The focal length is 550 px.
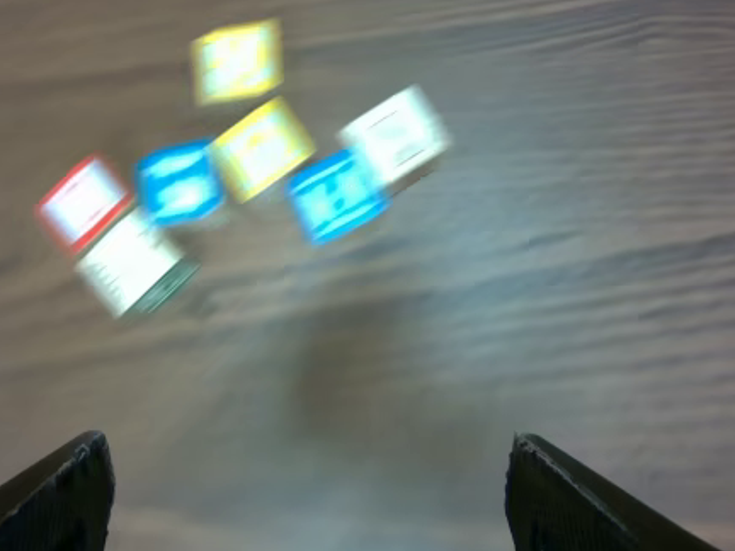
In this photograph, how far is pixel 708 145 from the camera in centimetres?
24.2

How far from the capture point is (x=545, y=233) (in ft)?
0.794

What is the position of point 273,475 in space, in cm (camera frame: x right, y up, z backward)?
(-4.2, -8.8, -24.1)

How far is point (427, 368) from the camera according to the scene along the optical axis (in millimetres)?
241

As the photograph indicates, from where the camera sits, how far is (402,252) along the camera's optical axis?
24.4 cm

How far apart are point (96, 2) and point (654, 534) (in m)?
0.304

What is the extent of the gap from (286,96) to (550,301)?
0.483 ft

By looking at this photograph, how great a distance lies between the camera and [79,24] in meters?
0.258

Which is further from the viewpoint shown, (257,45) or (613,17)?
(613,17)

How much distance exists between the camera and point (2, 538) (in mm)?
59

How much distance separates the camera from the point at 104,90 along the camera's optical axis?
0.255 metres

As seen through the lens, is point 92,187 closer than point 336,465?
Yes

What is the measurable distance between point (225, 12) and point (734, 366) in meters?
0.268

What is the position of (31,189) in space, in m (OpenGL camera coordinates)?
(-0.166, 0.042, -0.254)

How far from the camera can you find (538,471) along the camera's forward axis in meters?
0.087

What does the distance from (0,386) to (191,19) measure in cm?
20.1

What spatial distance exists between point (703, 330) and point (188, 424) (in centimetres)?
22.1

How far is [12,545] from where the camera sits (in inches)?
2.40

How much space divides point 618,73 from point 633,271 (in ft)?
0.276

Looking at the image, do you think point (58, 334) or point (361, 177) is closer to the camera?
point (361, 177)

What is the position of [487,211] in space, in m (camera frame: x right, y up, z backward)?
(0.051, 0.028, -0.244)
